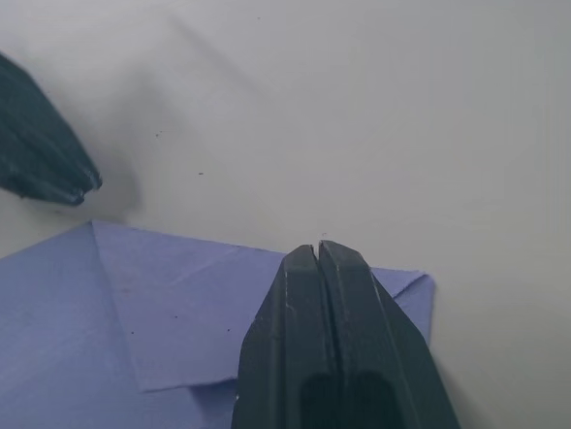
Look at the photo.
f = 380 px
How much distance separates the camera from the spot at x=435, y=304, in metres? Around 0.097 m
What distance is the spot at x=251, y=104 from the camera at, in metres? Around 0.150 m
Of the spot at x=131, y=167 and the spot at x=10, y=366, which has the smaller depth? The spot at x=10, y=366
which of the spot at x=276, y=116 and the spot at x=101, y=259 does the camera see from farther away The spot at x=276, y=116
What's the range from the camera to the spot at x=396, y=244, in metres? Around 0.108 m
